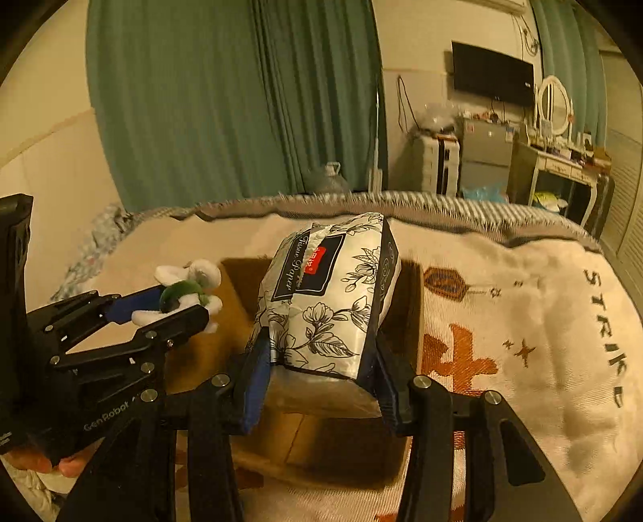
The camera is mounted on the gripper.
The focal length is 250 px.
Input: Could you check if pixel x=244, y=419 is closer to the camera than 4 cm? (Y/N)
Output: N
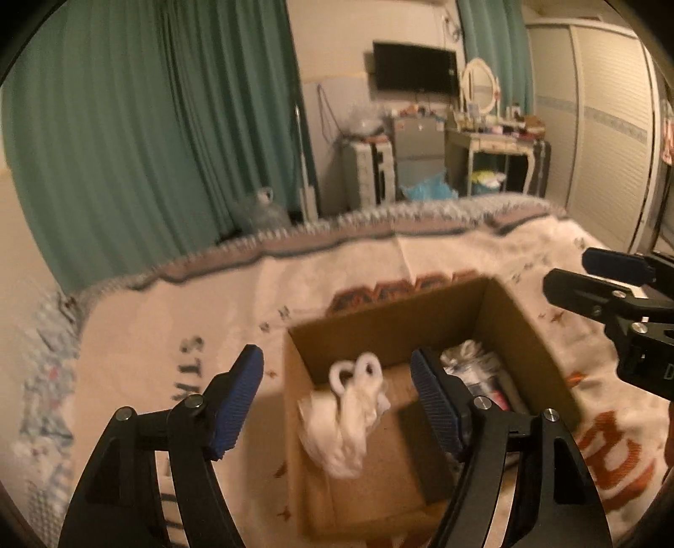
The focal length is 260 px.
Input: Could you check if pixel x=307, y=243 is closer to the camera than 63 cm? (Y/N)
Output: Y
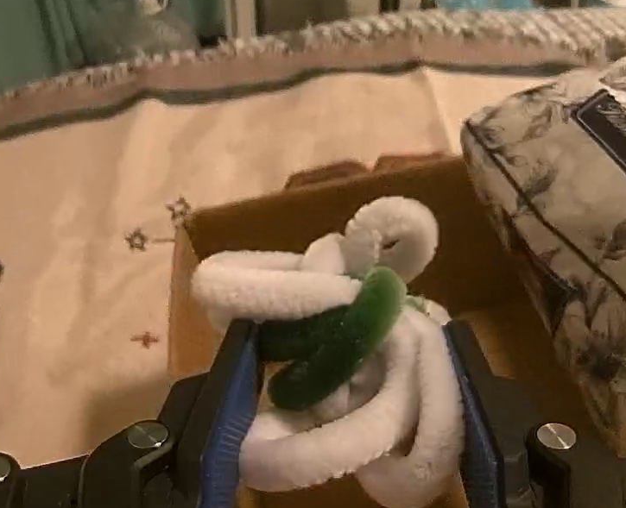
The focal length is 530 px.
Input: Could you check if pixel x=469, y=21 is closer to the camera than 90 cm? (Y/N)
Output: Y
